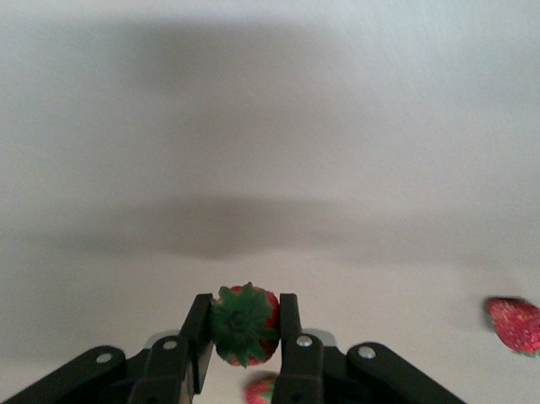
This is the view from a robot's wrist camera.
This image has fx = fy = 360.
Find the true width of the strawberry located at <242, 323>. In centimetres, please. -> 2.6 centimetres
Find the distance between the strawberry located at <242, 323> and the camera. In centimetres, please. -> 13.5 centimetres
